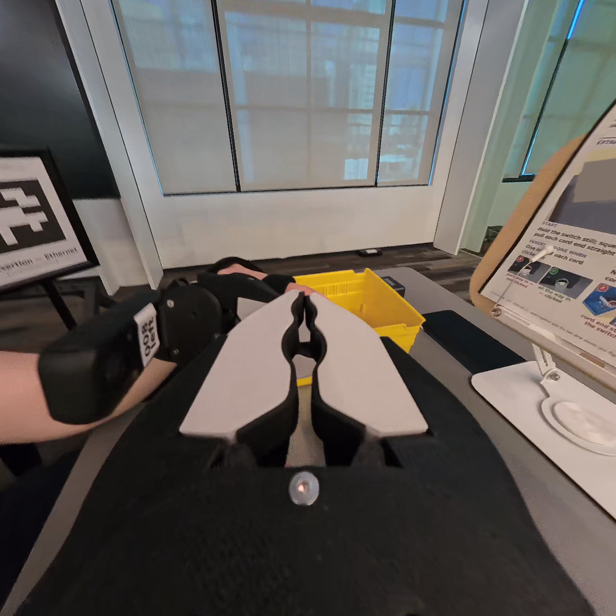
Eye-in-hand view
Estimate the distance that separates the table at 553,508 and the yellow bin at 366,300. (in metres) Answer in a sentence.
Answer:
As the crow flies, the table at 553,508 to the yellow bin at 366,300 is 0.396 m.
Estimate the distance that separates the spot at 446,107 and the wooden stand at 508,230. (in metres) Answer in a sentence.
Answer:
As the crow flies, the spot at 446,107 to the wooden stand at 508,230 is 3.361 m.
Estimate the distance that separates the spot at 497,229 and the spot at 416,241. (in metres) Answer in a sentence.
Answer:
As the crow flies, the spot at 497,229 to the spot at 416,241 is 1.167 m.
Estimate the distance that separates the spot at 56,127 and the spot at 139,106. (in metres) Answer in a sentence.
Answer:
As the crow flies, the spot at 56,127 to the spot at 139,106 is 1.607 m.
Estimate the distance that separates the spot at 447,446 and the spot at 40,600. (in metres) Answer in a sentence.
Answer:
As the crow flies, the spot at 447,446 to the spot at 40,600 is 0.079 m.
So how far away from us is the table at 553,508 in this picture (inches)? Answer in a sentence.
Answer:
The z-distance from the camera to the table at 553,508 is 10.5 in.
